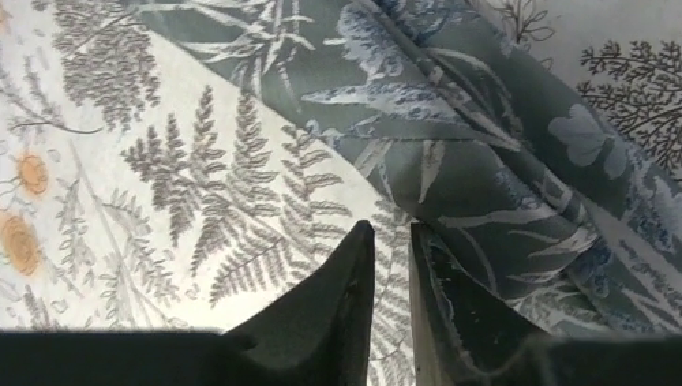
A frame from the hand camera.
1. So which is further, the spot at <209, 248> or the spot at <411, 195>?
spot at <209, 248>
2. Camera distance of the spot at <434, 210> in millimeters? No need to be exact. Number only.
140
3. Compute the depth of the spot at <261, 175> in camera coordinates. Measure in millimeters. No need to be exact. Number only.
188
4. Distance of the spot at <505, 57> from camera < 110 millimetres? Reply YES or NO.
NO
5. In this picture, how far from the camera is the spot at <579, 79> in millimeters? No need to be exact. Number only.
127
6. distance from camera to the spot at <302, 258> in millimeters? No need to be exact. Number only.
187
7. What is the Euclidean distance between the spot at <579, 79> and the spot at <302, 258> in millimeters? No need to be exact. Number only.
99
